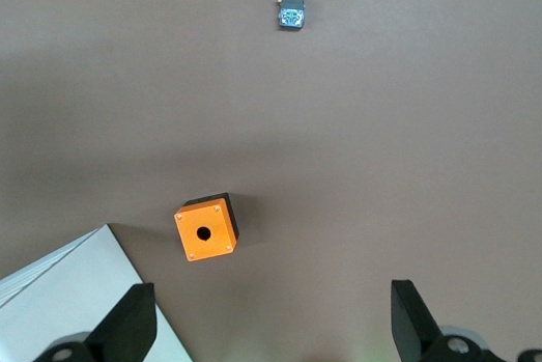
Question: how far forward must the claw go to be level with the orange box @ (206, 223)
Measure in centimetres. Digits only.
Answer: 41.9

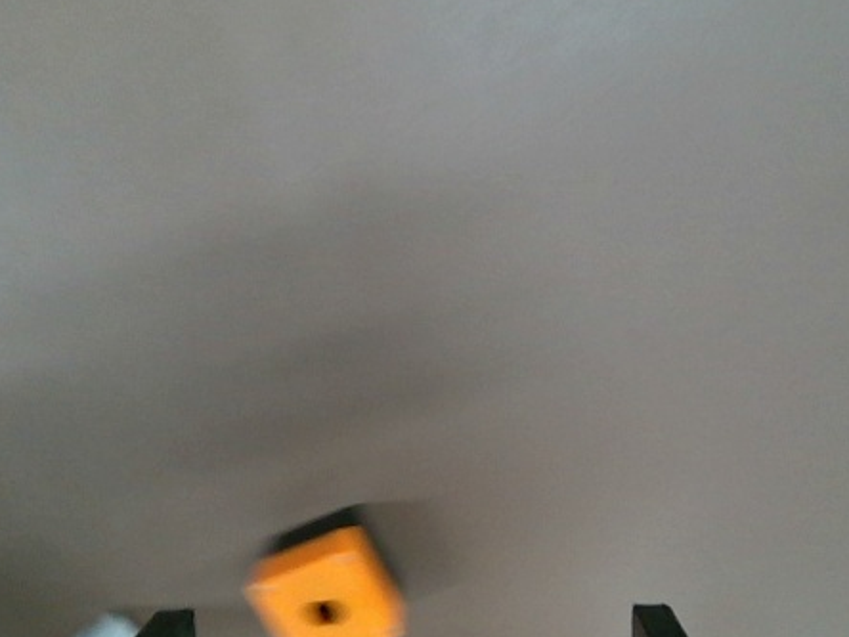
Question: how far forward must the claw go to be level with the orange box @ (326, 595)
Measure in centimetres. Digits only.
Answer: 31.9

